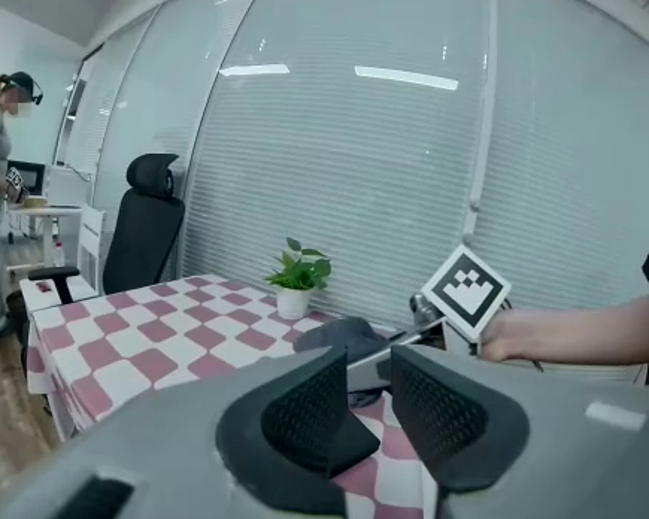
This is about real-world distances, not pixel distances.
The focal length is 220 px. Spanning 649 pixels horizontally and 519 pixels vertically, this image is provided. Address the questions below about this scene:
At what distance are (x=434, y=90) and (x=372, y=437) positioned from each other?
92.0cm

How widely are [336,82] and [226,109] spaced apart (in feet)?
1.61

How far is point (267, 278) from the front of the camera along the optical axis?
0.63 metres

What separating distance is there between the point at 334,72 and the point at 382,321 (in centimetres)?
90.5

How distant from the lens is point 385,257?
69.3 cm

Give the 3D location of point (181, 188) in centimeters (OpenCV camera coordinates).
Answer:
(-64.6, -29.9, 92.2)

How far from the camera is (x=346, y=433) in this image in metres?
0.30

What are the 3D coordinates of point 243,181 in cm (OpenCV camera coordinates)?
(-31.6, -29.4, 83.4)

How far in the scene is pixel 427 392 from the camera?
0.258ft

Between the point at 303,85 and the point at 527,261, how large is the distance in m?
1.00

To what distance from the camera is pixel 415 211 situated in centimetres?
64.2

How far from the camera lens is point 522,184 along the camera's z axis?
50.7cm

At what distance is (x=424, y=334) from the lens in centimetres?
18.7

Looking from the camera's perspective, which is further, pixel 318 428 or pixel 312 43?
pixel 312 43

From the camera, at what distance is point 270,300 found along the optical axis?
0.76 meters

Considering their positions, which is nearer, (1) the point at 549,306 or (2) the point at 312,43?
(1) the point at 549,306

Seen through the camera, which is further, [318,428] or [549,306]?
[549,306]

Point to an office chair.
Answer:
(143, 233)
